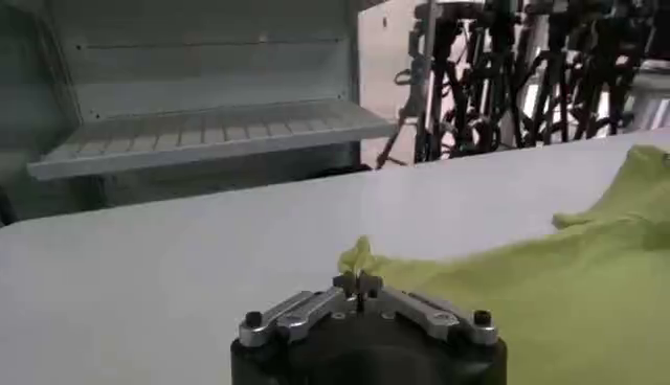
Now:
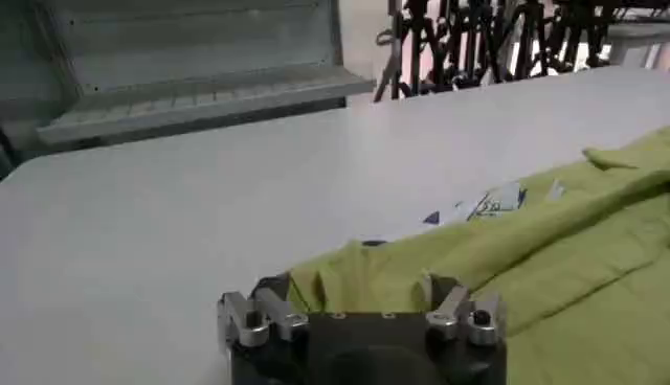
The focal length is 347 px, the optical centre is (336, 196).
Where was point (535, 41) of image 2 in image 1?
[556, 87]
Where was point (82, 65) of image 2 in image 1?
[84, 91]
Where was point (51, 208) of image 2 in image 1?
[17, 320]
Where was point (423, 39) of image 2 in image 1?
[445, 83]
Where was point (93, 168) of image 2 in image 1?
[82, 247]
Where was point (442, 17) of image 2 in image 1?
[467, 62]
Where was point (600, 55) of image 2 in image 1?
[624, 107]
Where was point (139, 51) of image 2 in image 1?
[147, 80]
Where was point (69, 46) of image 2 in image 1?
[73, 72]
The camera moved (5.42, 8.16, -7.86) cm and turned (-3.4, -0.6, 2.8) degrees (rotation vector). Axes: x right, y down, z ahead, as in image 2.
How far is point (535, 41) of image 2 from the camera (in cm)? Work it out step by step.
Same point in image 1: (556, 87)
Lens distortion: small
With the camera's turn undone = (556, 87) rotated by (3.4, 0.6, -2.8) degrees = (560, 52)
Shift in x = 560 - 535 = 25 px
Pixels from centre = 560 - 336 = 224 px
Depth = (focal length * move right - pixels from centre * move ahead) / shift = (347 * 5.42 - 224 * (-7.86)) / 25 = (1880.74 - (-1760.64)) / 25 = 3641.38 / 25 = 145.7 cm
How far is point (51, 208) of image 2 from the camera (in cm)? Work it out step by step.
Same point in image 1: (17, 320)
Lens distortion: small
With the camera's turn undone = (17, 320) rotated by (3.4, 0.6, -2.8) degrees = (36, 311)
Shift in y = 311 - 208 = 103 px
Pixels from centre = 311 - 196 = 115 px
Depth = (focal length * move down - pixels from centre * move ahead) / shift = (347 * 8.16 - 115 * (-7.86)) / 103 = (2831.52 - (-903.9)) / 103 = 3735.42 / 103 = 36.3 cm
